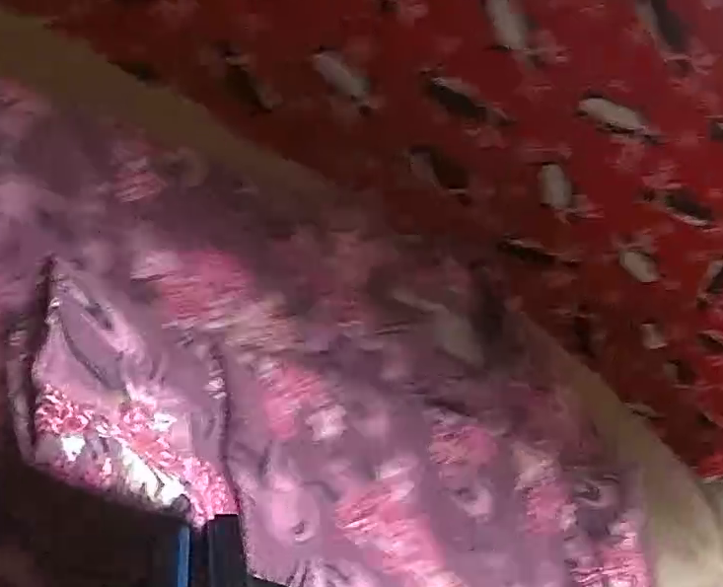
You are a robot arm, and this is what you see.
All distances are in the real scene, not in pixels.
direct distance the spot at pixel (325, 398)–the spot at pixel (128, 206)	10.3cm
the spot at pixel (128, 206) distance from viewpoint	21.5cm
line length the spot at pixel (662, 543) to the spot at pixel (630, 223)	22.2cm
